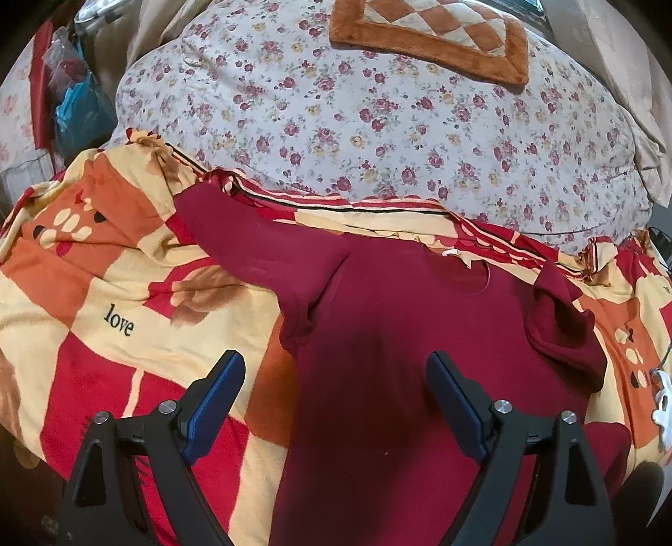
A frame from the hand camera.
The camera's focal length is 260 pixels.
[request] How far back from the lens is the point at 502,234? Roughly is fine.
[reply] Its depth is about 16 in.
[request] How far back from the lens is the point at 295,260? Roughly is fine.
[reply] Its depth is about 10 in.
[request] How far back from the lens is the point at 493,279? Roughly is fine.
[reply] Its depth is about 12 in.
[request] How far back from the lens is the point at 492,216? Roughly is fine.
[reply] Its depth is about 16 in.
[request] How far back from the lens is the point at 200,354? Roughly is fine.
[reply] Its depth is about 8 in.
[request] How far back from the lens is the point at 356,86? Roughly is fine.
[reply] Its depth is about 15 in.
